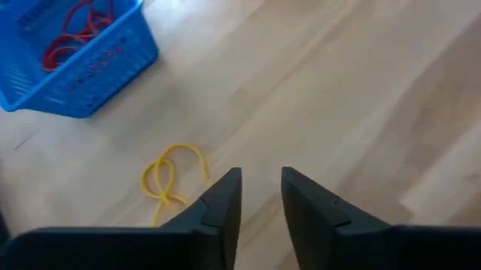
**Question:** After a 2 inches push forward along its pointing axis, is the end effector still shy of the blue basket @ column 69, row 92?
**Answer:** Yep

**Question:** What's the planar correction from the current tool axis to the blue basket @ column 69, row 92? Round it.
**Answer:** Aligning the claw with the blue basket @ column 69, row 92 in the gripper's frame takes 13 centimeters left and 3 centimeters up.

